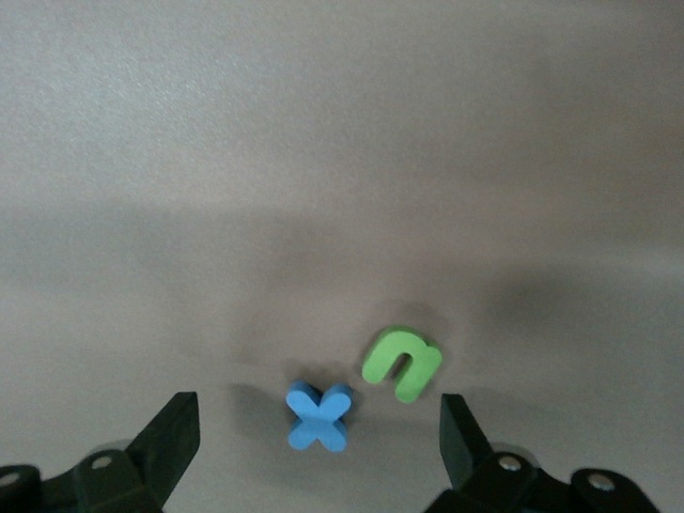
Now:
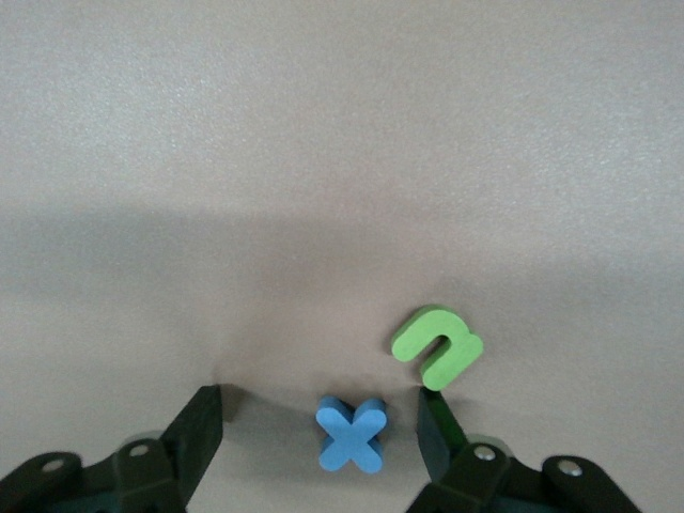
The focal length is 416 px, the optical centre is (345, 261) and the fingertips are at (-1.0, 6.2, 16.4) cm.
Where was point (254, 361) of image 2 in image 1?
[231, 347]
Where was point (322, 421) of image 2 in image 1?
[291, 403]
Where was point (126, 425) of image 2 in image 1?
[108, 406]
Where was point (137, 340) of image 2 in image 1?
[121, 325]
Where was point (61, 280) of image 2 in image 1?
[49, 267]
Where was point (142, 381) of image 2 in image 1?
[124, 364]
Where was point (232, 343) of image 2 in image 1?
[210, 330]
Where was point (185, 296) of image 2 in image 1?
[167, 285]
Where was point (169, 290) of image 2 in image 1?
[152, 279]
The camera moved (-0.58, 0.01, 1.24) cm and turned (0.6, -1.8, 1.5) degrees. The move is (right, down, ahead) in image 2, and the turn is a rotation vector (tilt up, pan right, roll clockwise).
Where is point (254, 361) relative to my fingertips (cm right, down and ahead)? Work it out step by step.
Match in image 1: (231, 347)
Lens distortion: small
With the camera's turn undone = (231, 347) rotated by (-0.6, 1.8, -1.5) degrees = (247, 354)
Parallax in x = 247 - 254 = -7 px, too small to triangulate
Depth ~ 14.9 cm
Right of the camera = (x - centre x) * depth / focal length = (254 - 345) * 14.9 / 416 = -3.3 cm
Down from the camera = (y - centre y) * depth / focal length = (361 - 261) * 14.9 / 416 = 3.6 cm
Offset = (right, down, depth) - fingertips = (-3.3, 3.6, 14.9) - (-1.0, 6.2, 16.4) = (-2.3, -2.6, -1.5) cm
Is that point where the fingertips would close? no
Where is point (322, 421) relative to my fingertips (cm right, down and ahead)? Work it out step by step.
Match in image 1: (291, 403)
Lens distortion: small
With the camera's turn undone = (291, 403) rotated by (-0.6, 1.8, -1.5) degrees = (308, 409)
Parallax in x = 308 - 322 = -14 px
Pixels from centre = 308 - 345 = -37 px
Depth = (focal length * move right - pixels from centre * move ahead) / parallax = (416 * (-0.58) - (-37) * 1.24) / (-14) = (-241.28 - (-45.88)) / (-14) = -195.4 / (-14) = 14.0 cm
Right of the camera = (x - centre x) * depth / focal length = (322 - 345) * 14.0 / 416 = -0.8 cm
Down from the camera = (y - centre y) * depth / focal length = (421 - 261) * 14.0 / 416 = 5.4 cm
Offset = (right, down, depth) - fingertips = (-0.8, 5.4, 14.0) - (-1.0, 6.2, 16.4) = (0.2, -0.8, -2.4) cm
Is that point where the fingertips would close? maybe
